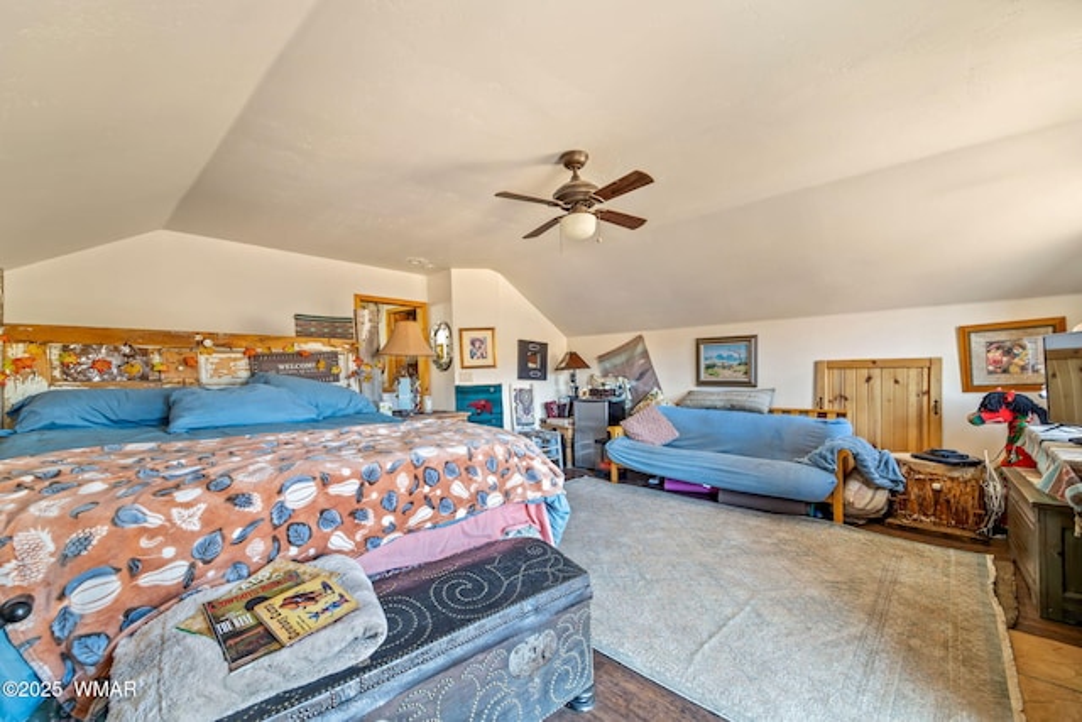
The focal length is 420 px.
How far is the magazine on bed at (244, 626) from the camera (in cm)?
102.0
